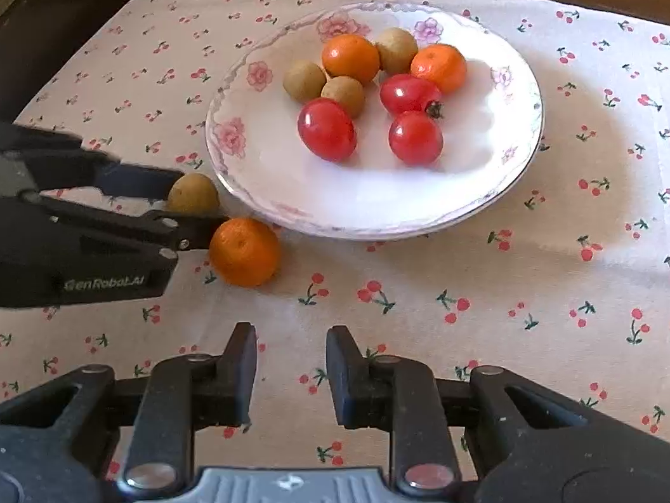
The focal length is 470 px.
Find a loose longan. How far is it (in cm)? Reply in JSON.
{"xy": [193, 193], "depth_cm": 24.5}
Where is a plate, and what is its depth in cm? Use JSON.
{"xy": [495, 192], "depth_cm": 19.5}
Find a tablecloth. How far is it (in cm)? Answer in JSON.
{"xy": [571, 293], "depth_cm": 19.2}
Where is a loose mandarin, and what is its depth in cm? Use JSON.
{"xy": [245, 252], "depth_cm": 21.6}
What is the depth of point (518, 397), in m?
0.078
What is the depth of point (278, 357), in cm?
21.2
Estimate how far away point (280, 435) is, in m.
0.192
